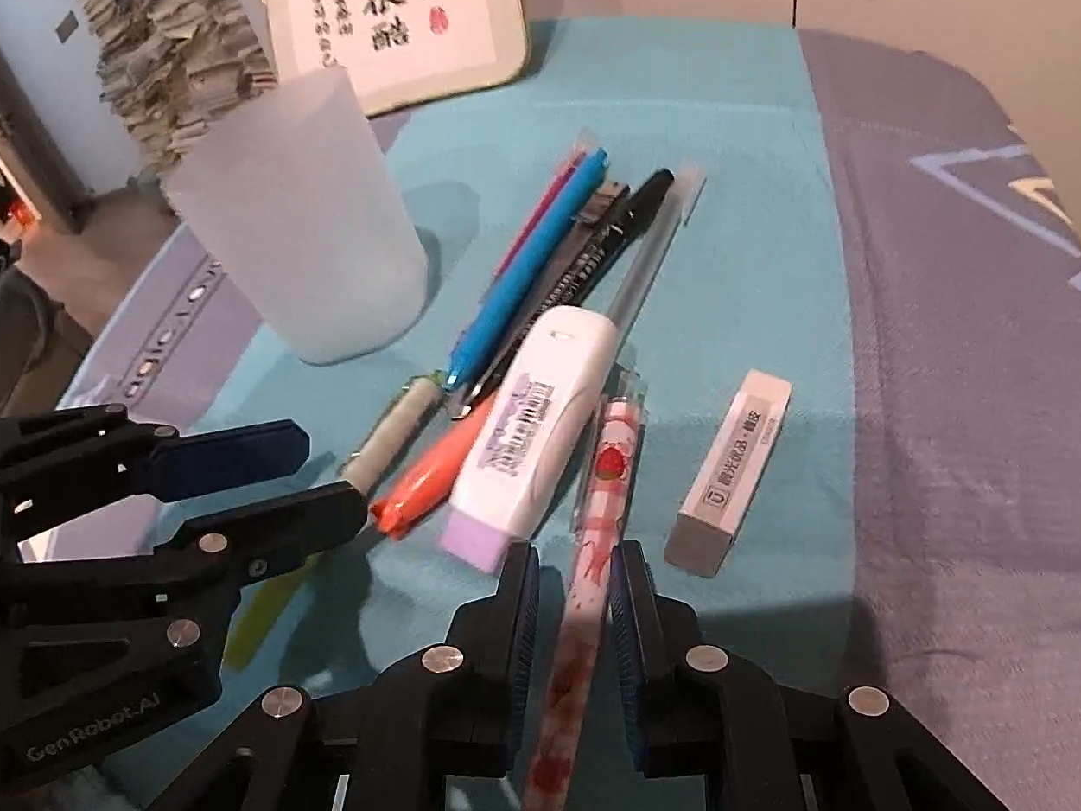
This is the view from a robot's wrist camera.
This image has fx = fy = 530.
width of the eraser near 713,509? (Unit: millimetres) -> 16
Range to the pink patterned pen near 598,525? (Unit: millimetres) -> 137
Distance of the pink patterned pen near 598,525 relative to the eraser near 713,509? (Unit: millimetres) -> 30
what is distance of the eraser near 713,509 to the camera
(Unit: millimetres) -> 135
